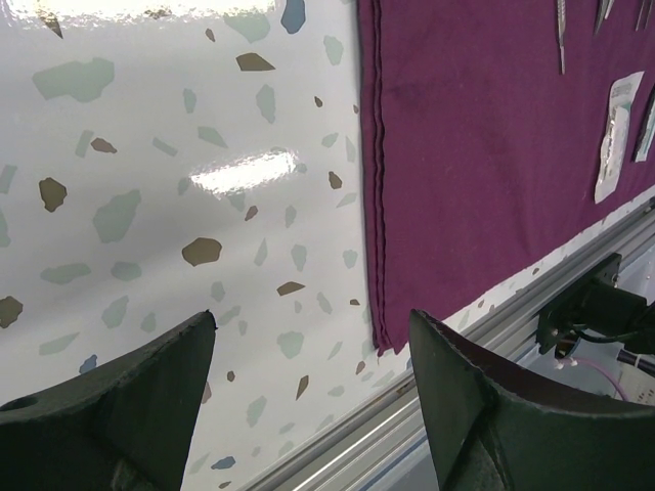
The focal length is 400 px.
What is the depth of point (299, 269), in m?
0.230
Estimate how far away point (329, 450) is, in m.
0.310
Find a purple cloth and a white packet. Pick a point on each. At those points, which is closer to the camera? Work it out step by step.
Purple cloth: at (483, 138), depth ≈ 28.7 cm
White packet: at (624, 89), depth ≈ 40.6 cm
Depths: 28.7 < 40.6
Closer: purple cloth
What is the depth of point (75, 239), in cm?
15.7
